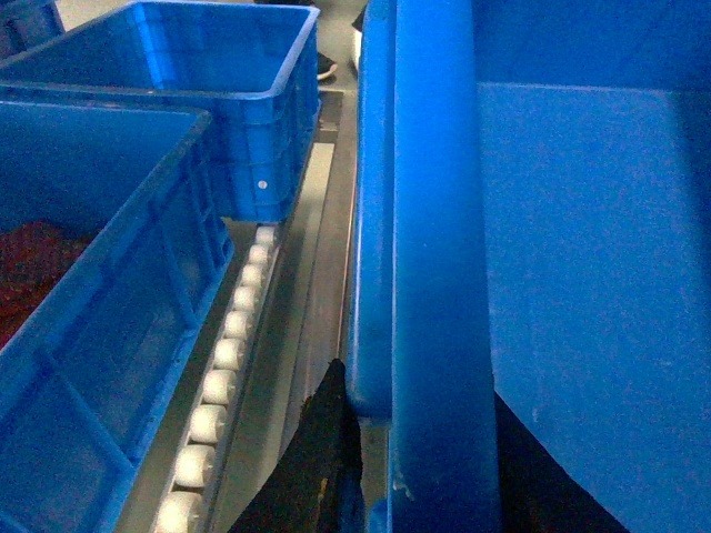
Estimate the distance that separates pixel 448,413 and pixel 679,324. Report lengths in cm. 22.8 cm
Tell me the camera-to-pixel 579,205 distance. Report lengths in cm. 25.2 cm
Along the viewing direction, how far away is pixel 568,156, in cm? 26.7 cm
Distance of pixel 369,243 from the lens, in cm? 8.6 cm
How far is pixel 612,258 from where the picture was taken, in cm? 24.3 cm
